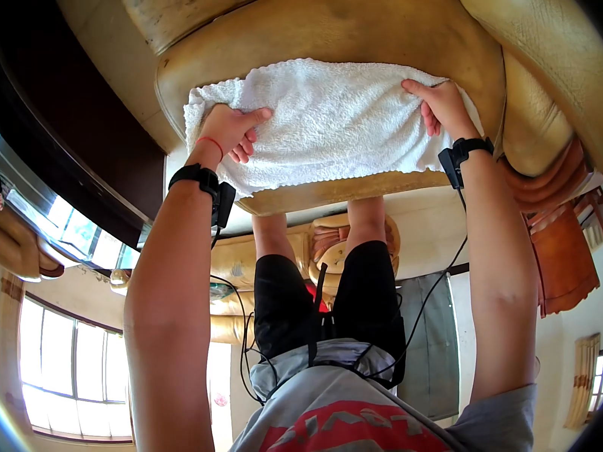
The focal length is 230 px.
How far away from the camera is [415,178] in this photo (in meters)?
0.485

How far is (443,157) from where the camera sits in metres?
0.325

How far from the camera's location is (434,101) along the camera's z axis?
0.286 metres

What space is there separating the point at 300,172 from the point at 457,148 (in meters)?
0.291

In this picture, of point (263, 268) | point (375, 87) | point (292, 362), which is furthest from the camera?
point (263, 268)

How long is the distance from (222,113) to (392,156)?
0.319 m

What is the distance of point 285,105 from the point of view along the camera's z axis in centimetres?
32.0

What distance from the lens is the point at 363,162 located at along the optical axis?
438 mm

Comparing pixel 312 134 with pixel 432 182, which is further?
pixel 432 182

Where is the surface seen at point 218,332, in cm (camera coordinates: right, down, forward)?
(-82.1, 106.4, 201.4)

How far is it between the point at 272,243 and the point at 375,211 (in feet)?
1.111

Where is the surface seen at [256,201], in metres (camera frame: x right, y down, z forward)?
(-0.109, -0.060, 0.555)

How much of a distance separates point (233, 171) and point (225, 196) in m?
0.135

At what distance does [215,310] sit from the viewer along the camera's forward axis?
2.050 metres

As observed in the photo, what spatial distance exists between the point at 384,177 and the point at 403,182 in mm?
50

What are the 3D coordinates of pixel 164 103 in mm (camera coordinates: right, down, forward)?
(-239, -212, 308)

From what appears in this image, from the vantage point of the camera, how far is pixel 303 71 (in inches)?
10.44

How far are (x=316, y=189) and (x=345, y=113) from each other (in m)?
0.212

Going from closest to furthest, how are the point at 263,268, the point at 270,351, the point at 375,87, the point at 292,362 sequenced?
the point at 375,87
the point at 292,362
the point at 270,351
the point at 263,268

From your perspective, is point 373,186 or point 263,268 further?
point 263,268

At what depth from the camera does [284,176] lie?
17.71 inches

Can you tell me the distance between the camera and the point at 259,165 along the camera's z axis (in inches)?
16.95
